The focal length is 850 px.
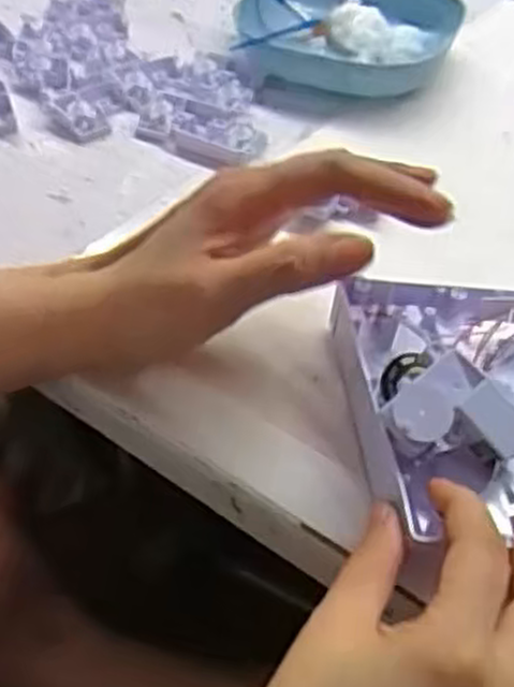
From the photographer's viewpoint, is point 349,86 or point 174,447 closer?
point 174,447

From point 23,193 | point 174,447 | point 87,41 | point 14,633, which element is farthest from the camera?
point 87,41

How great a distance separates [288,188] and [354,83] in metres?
0.251

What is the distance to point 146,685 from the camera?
491mm

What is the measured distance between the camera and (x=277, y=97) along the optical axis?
0.550 meters

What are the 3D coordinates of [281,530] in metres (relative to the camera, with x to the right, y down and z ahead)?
(0.010, 0.075, 0.334)

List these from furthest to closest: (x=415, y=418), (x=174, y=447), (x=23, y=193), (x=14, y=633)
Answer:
(x=14, y=633), (x=23, y=193), (x=174, y=447), (x=415, y=418)

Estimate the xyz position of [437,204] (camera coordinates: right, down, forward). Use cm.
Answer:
(6.7, -5.1, 31.8)

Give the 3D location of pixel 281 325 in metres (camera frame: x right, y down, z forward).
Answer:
(0.012, -0.008, 0.396)

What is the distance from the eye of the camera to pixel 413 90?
539 millimetres

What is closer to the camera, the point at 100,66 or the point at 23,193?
the point at 23,193

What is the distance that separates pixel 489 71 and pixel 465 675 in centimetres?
46.3

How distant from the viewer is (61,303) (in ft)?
1.095

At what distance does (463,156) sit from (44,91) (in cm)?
25.9

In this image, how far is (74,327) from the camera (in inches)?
13.06

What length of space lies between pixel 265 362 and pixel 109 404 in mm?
72

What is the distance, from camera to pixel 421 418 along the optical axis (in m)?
0.304

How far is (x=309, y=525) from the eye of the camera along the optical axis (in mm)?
322

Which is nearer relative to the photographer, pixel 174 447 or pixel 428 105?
pixel 174 447

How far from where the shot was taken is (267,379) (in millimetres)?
374

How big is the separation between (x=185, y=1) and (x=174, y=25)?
0.035m

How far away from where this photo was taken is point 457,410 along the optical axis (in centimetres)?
31.1

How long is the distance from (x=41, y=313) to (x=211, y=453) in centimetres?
8.7
